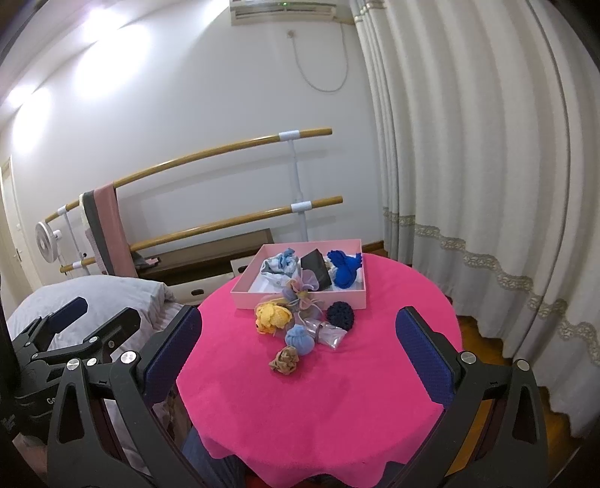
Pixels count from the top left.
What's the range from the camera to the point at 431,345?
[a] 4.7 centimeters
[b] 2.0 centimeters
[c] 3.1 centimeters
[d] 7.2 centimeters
[d]
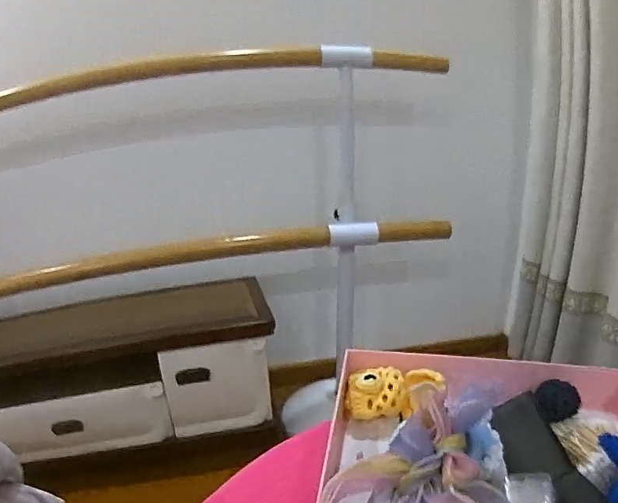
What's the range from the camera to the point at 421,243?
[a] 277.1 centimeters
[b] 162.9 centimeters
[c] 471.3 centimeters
[b]
